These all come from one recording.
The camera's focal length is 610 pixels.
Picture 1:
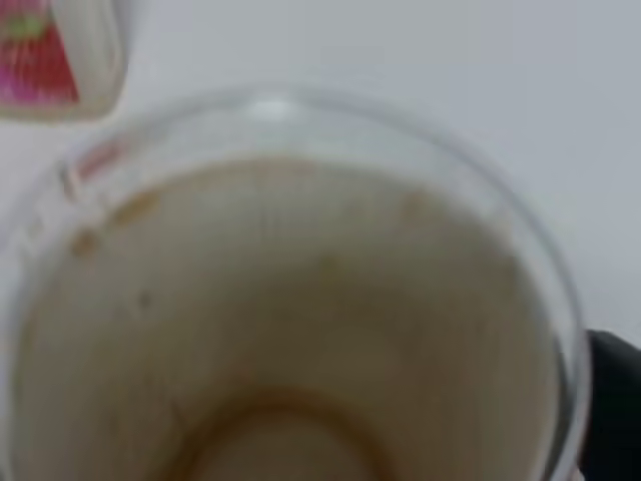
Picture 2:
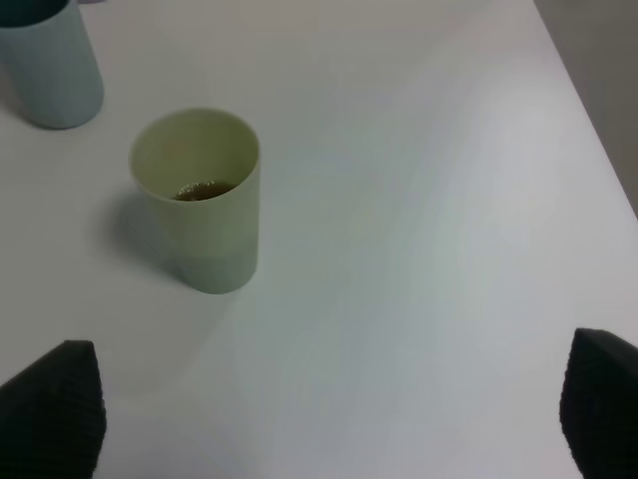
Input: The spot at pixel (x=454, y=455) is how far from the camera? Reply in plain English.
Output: That's 0.342 m.
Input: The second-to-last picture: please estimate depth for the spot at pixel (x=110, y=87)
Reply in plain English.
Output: 0.229 m, roughly.
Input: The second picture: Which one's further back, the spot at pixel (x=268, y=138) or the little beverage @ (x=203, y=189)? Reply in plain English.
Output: the spot at pixel (x=268, y=138)
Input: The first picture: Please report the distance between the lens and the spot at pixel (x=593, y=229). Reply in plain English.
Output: It's 0.209 m away.
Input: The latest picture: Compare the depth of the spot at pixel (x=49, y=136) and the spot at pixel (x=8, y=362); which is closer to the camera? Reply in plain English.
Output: It looks like the spot at pixel (x=8, y=362) is nearer.
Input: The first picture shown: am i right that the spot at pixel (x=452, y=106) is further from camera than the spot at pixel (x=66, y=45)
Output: Yes
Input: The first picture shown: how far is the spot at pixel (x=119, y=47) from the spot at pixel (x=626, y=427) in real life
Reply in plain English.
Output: My estimate is 0.213 m.
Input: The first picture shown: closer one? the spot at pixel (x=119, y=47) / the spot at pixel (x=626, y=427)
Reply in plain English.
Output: Should be the spot at pixel (x=626, y=427).
